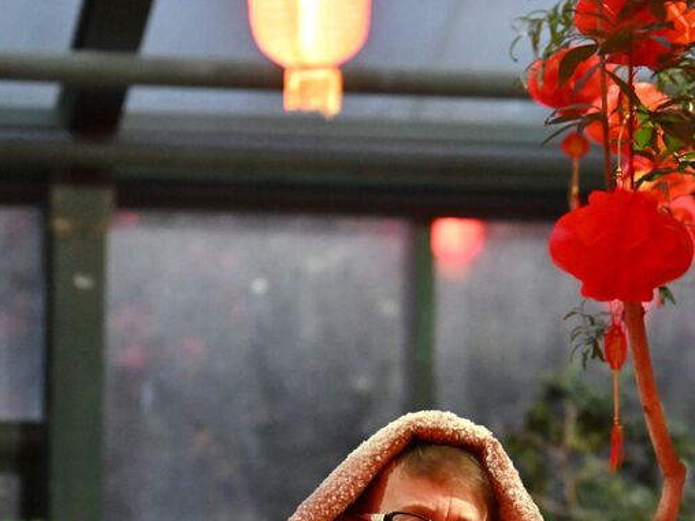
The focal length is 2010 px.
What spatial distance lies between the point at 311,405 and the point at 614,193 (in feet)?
16.8

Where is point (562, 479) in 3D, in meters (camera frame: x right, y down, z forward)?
(0.68, 0.69, 6.28)

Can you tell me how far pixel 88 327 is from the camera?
6776 mm

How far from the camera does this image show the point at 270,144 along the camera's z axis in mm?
6722

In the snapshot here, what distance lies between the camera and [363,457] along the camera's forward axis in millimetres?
2076

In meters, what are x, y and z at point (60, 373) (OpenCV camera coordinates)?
(-0.95, 0.38, 6.74)

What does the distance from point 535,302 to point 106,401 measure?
61.5 inches

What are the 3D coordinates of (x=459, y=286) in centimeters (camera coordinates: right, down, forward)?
(40, 9, 717)

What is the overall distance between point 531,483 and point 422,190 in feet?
4.25

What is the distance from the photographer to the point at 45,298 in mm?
6854

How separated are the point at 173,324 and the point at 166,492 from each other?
1.92ft

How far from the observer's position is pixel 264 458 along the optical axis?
23.0ft

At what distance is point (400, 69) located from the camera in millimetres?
6077

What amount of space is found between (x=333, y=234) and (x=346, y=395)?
22.7 inches

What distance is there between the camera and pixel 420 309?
280 inches

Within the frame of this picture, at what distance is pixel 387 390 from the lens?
713cm

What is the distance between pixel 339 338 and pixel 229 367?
405 mm

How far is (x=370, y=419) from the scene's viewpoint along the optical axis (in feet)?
23.3
